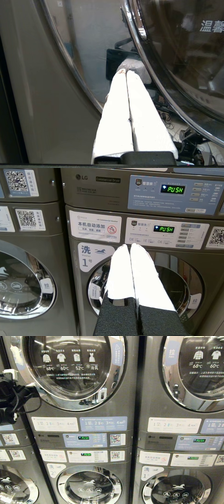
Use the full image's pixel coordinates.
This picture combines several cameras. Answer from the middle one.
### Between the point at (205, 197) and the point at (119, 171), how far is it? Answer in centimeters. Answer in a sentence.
The point at (119, 171) and the point at (205, 197) sit about 27.7 cm from each other.

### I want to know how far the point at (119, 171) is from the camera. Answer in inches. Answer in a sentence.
Looking through the camera, the point at (119, 171) is about 21.1 in away.

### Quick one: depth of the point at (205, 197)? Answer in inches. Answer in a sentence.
Measured from the camera, the point at (205, 197) is 21.6 in away.

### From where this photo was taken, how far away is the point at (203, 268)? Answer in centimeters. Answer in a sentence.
Looking through the camera, the point at (203, 268) is about 72.0 cm away.

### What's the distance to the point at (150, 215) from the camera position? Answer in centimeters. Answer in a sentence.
The camera is separated from the point at (150, 215) by 60.0 cm.

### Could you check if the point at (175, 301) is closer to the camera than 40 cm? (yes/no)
No.

